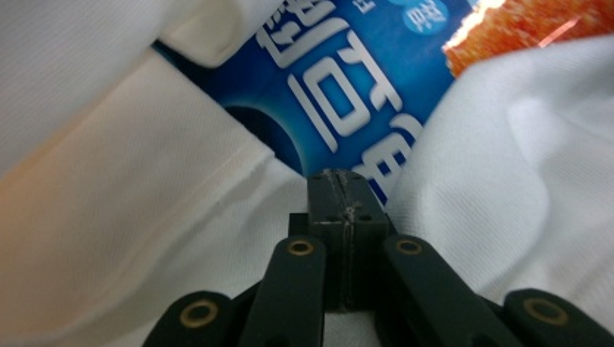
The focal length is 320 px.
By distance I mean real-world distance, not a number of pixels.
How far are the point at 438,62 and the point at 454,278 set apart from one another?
97 mm

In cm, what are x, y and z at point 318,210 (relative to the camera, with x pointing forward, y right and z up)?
(8.5, 0.3, -1.0)

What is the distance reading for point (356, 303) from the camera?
0.266 ft

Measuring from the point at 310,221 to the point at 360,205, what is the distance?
0.052 feet

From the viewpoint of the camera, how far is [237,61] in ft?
0.488

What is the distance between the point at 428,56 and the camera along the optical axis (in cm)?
12.8

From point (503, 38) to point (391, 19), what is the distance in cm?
4.3

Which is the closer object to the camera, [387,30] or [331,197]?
[331,197]

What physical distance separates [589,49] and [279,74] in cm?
11.7

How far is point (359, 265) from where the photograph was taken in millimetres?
80

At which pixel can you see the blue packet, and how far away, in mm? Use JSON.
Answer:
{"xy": [350, 93], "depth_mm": 135}

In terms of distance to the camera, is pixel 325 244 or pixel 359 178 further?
pixel 359 178

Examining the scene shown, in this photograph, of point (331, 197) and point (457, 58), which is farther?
point (457, 58)

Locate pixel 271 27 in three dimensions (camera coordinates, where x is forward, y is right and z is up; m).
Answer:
(0.145, -0.016, 0.067)

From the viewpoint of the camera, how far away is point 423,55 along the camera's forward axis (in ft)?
0.423

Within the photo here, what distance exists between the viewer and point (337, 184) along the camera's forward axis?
101 mm

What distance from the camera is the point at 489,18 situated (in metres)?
0.123

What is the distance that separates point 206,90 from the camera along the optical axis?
0.503 feet
